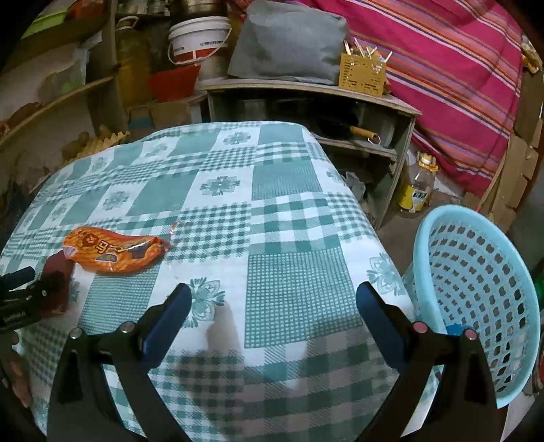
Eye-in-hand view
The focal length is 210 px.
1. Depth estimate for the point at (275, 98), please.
76.7 centimeters
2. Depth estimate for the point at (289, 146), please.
33.1 centimeters
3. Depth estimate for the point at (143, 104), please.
65.1 centimeters
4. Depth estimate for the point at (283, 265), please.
16.9 centimeters
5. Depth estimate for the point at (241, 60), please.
71.2 centimeters
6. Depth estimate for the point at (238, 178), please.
26.5 centimeters
